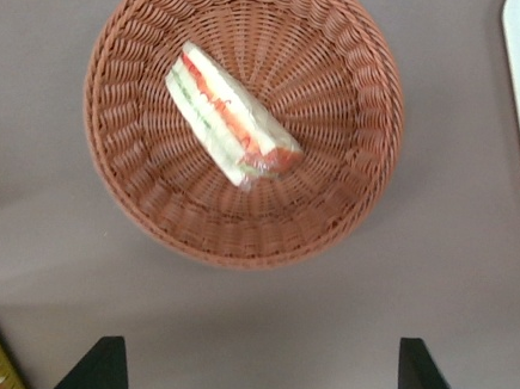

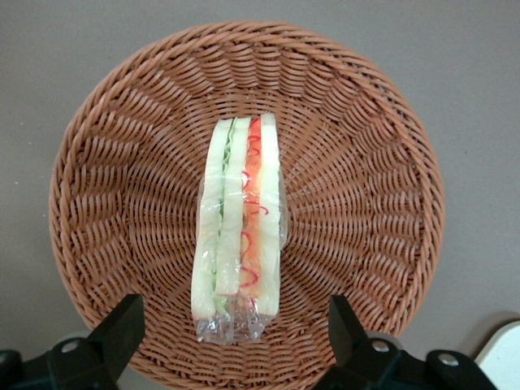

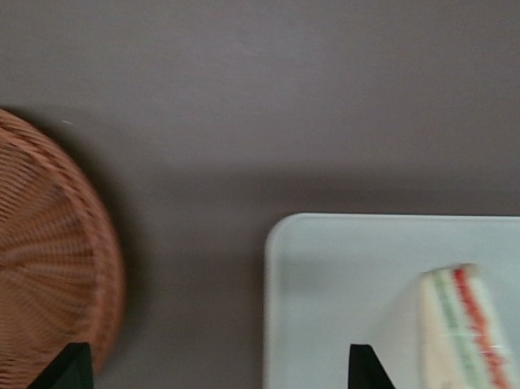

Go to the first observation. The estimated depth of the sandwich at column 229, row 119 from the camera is 38.1cm.
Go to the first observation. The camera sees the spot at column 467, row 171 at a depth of 48.6cm.
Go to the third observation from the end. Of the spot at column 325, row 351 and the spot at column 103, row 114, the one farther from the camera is the spot at column 325, row 351.
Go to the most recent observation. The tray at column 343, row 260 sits 40.0cm from the camera.
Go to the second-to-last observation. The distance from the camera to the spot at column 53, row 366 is 9.5cm.
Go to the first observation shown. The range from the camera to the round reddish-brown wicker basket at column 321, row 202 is 48.5cm.
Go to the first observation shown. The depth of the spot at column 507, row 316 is 53.9cm.
